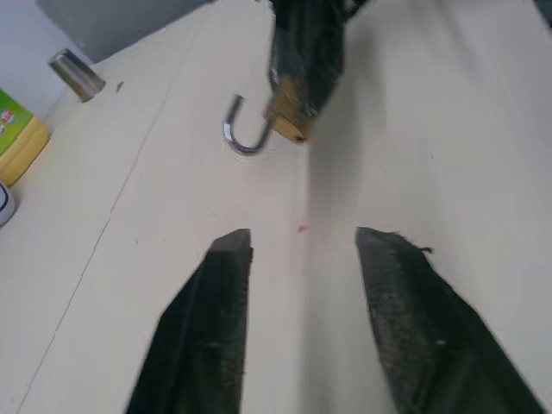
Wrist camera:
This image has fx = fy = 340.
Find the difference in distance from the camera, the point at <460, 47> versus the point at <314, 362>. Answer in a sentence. The offset in depth of the point at <460, 47> relative to the point at <314, 362> is 0.060 m.
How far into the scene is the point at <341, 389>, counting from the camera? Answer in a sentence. The image puts the point at <341, 389> at a depth of 0.150 m.
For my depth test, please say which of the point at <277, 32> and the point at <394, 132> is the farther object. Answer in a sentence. As for the point at <277, 32> and the point at <394, 132>, the farther away is the point at <394, 132>.
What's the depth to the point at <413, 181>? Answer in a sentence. In camera coordinates, the point at <413, 181> has a depth of 0.185 m.
